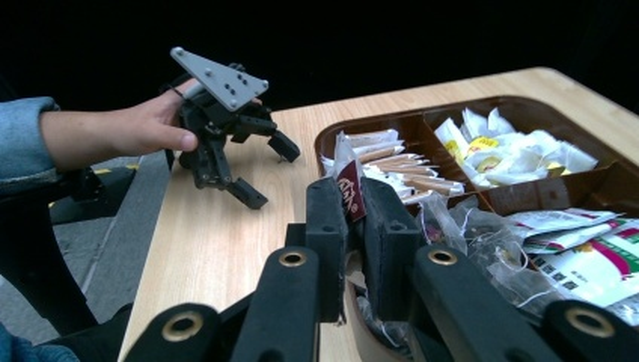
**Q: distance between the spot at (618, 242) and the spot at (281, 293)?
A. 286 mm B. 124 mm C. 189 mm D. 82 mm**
A.

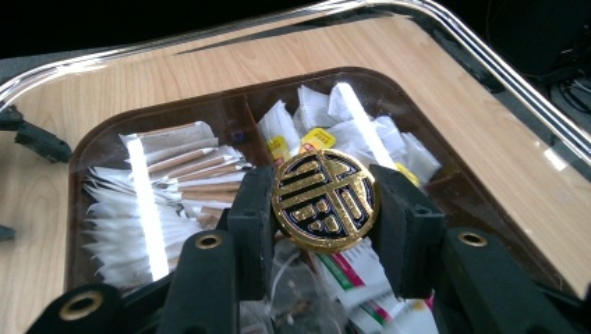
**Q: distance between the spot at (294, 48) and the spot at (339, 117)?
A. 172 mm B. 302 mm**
A.

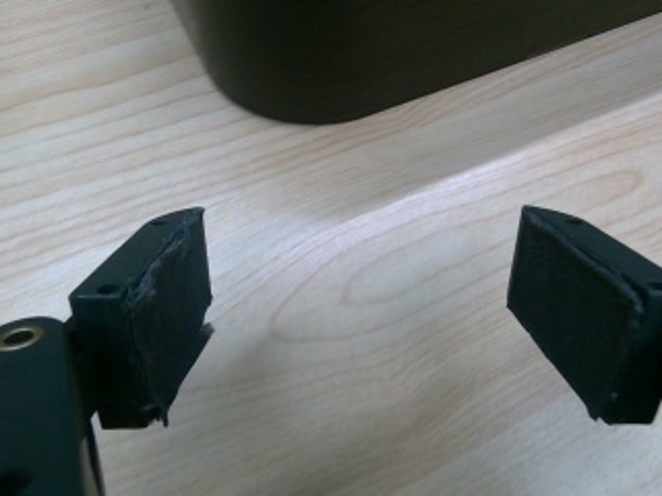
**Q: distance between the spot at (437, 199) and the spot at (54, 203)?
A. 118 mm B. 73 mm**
A.

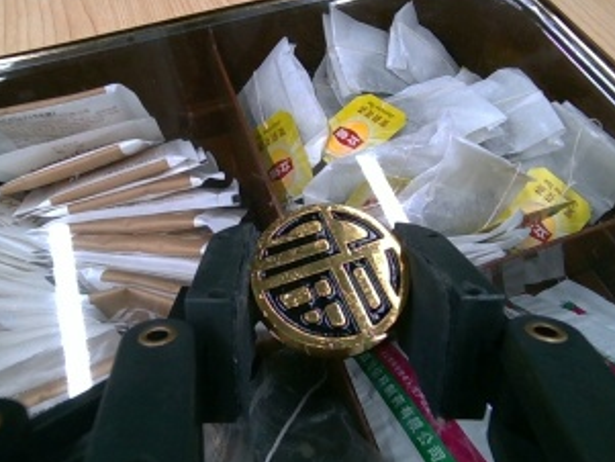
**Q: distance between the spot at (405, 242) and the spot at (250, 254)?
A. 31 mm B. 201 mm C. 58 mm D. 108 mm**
A.

